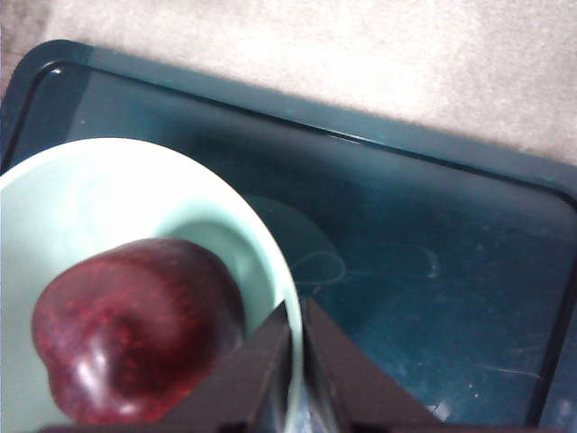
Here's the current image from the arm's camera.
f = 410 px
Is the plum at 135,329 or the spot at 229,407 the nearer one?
It's the spot at 229,407.
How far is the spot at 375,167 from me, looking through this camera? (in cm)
Estimated at 15.9cm.
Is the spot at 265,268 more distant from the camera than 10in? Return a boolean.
False
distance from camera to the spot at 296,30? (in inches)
Roughly 6.9in.
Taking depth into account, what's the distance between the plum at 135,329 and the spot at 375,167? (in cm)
About 10.2cm apart.
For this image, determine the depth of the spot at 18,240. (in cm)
It's about 13.0cm away.
